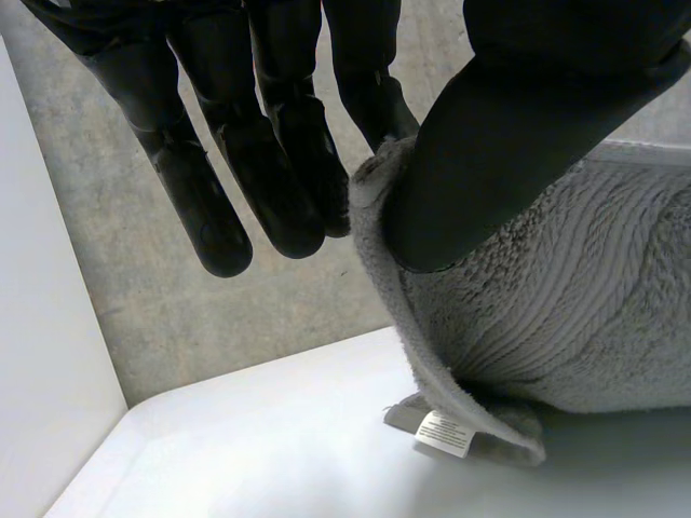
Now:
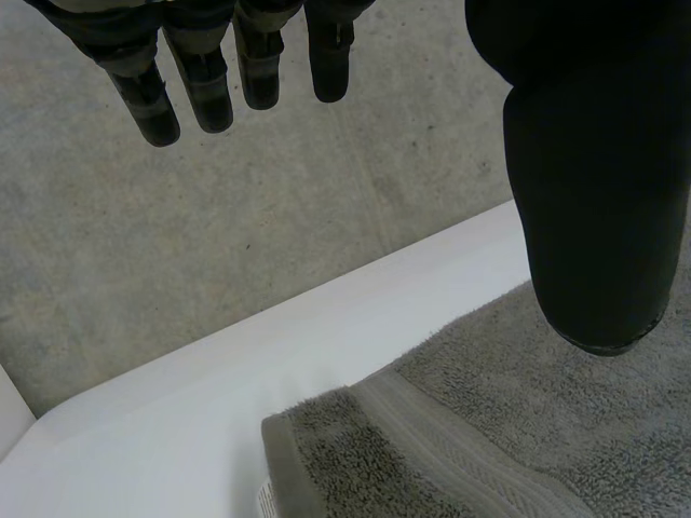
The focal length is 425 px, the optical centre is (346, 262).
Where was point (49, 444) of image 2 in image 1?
[144, 435]
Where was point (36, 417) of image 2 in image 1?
[128, 406]
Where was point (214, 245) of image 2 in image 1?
[311, 268]
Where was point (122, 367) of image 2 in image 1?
[209, 372]
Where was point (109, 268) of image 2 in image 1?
[214, 276]
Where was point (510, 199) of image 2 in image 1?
hidden
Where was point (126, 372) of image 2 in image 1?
[212, 378]
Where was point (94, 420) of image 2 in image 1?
[185, 420]
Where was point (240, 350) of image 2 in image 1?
[328, 375]
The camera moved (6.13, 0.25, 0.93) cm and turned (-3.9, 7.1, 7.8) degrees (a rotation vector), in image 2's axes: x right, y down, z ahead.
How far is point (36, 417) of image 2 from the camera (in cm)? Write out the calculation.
In image 1: (128, 406)
Lens distortion: small
Corrected for the turn = (128, 406) rotated by (3.9, -7.1, -7.8) degrees = (85, 417)
Parallax in x = 85 - 36 = 49 px
Pixels from centre = 85 - 346 = -261 px
Depth = (focal length * move right - pixels from centre * move ahead) / parallax = (425 * 6.13 - (-261) * 0.93) / 49 = (2605.25 - (-242.73)) / 49 = 2847.98 / 49 = 58.1 cm
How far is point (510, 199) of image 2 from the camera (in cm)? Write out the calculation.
In image 1: hidden, so can't triangulate
Estimated depth ~ 75.7 cm
